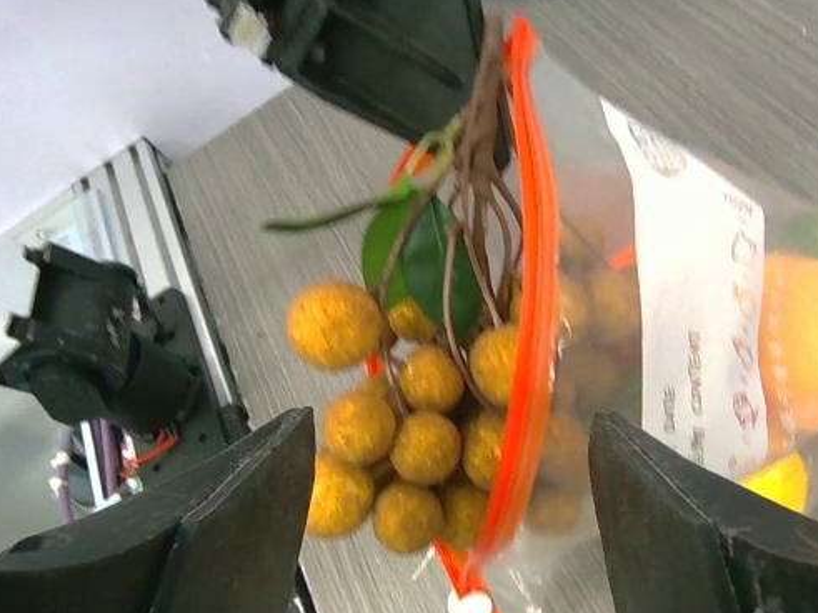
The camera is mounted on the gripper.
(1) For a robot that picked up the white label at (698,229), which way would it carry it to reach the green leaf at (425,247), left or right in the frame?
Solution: left
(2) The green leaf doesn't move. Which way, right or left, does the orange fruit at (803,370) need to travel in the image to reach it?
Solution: left
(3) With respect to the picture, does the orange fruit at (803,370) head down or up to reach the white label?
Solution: up
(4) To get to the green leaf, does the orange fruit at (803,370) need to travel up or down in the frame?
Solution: up
